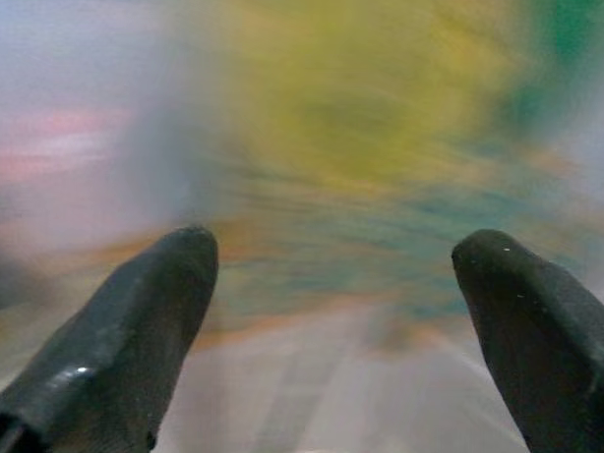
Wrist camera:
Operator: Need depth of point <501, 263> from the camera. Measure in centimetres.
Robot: 8.0 centimetres
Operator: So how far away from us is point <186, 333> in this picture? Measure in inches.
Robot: 3.2 inches
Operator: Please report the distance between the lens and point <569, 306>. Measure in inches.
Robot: 2.5 inches
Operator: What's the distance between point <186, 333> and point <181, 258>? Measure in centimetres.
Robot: 1.7 centimetres
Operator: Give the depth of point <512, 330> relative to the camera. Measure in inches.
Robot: 3.0 inches
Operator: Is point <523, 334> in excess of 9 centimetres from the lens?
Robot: nope
